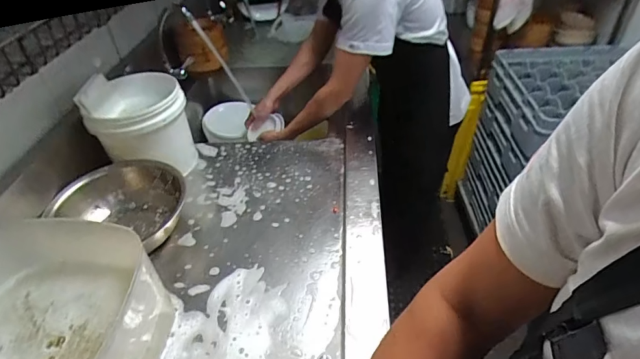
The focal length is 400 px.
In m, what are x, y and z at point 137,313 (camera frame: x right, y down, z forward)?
(-0.310, 0.230, 0.677)

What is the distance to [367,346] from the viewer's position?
601 millimetres

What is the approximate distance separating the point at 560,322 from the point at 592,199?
0.269ft

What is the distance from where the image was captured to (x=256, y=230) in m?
0.839

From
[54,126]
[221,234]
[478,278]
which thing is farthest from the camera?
[54,126]

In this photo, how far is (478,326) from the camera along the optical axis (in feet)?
1.219

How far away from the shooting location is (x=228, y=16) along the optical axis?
79.32 inches

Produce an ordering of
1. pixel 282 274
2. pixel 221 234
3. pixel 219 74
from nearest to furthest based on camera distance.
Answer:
1. pixel 282 274
2. pixel 221 234
3. pixel 219 74

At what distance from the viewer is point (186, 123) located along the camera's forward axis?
99.3 cm

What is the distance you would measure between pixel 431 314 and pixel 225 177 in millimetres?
705

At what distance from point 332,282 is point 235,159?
46.9 centimetres

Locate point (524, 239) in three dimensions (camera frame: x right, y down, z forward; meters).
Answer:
(0.154, 0.045, 0.299)

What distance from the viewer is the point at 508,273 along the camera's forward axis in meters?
0.357

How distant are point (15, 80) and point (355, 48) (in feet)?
2.607

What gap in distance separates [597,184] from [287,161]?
2.654 ft

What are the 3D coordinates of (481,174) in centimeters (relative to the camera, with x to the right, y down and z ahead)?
(68.2, -2.0, 167.3)

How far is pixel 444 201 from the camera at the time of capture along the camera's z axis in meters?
2.001

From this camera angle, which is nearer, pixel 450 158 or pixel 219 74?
pixel 219 74

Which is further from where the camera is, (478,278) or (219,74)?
(219,74)

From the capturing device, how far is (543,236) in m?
0.286

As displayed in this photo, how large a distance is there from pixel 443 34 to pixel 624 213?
1068 millimetres

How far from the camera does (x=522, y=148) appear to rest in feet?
4.342

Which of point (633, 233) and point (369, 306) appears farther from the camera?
point (369, 306)
